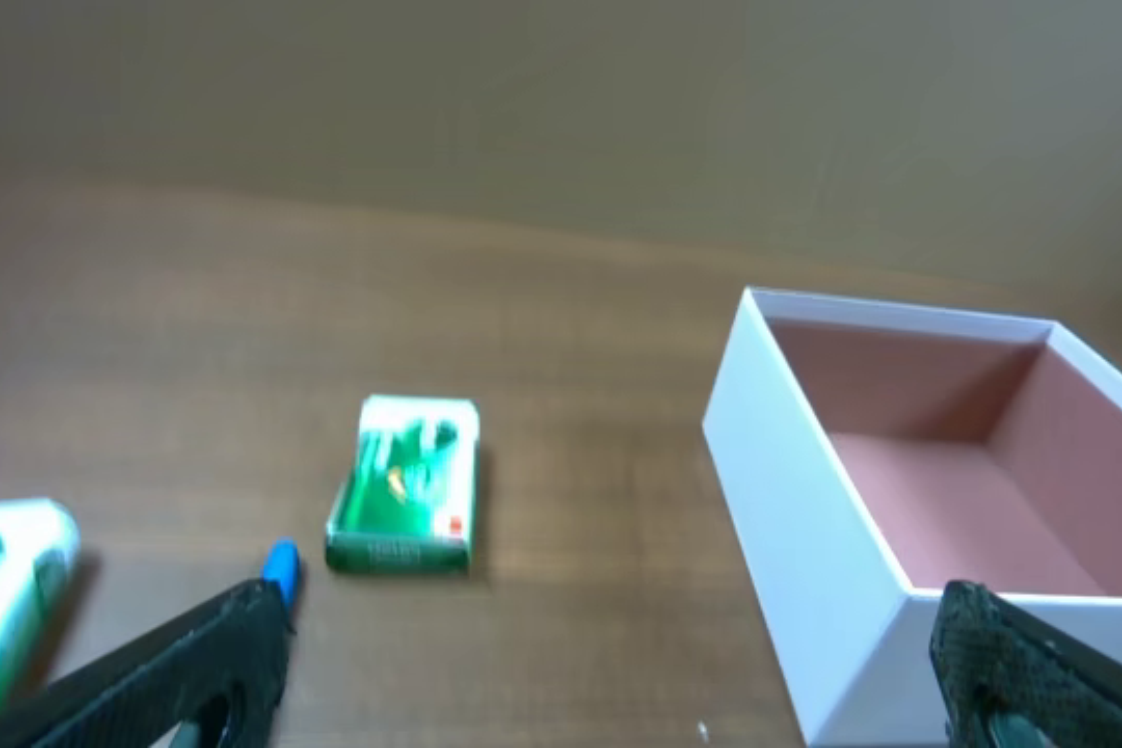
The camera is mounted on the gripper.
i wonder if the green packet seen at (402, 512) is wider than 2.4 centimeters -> Yes.
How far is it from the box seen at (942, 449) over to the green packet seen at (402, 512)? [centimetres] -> ~32.4 centimeters.
